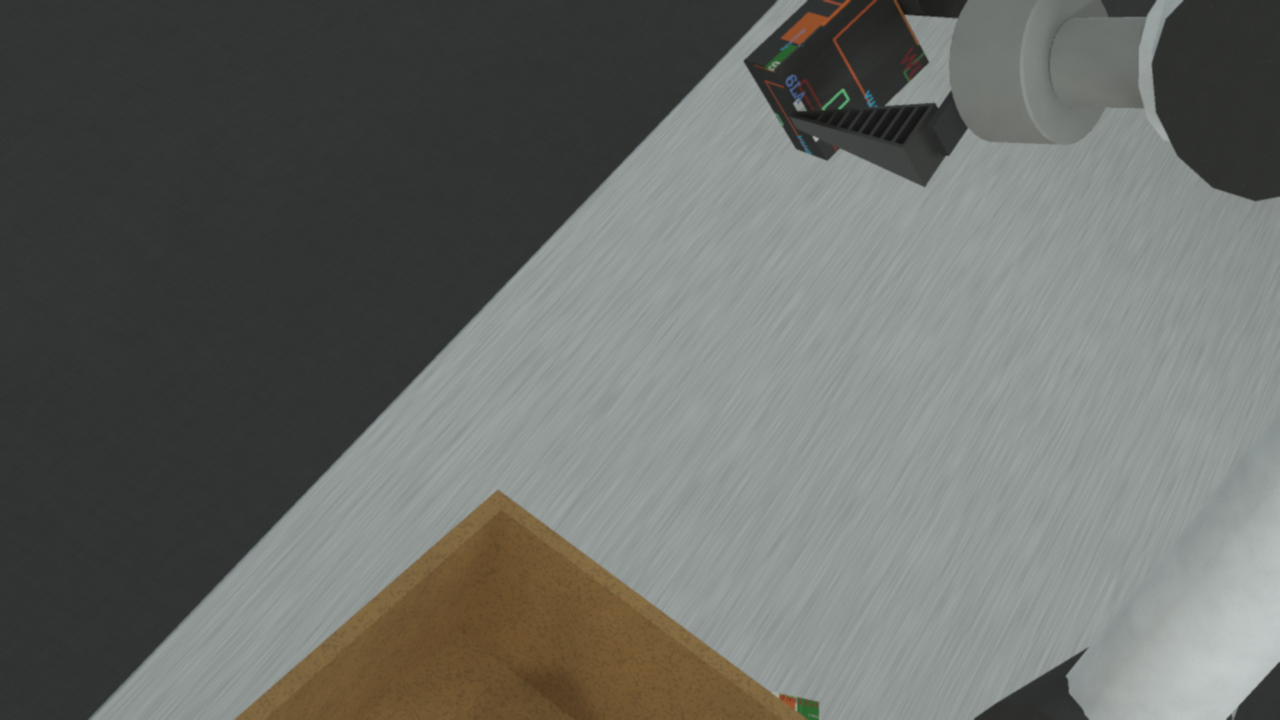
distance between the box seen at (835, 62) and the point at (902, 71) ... 2in.
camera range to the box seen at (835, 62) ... 45in.
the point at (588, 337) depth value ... 59in.
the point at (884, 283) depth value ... 64in.
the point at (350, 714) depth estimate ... 47in.
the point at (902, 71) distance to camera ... 46in.
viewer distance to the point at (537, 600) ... 48in.
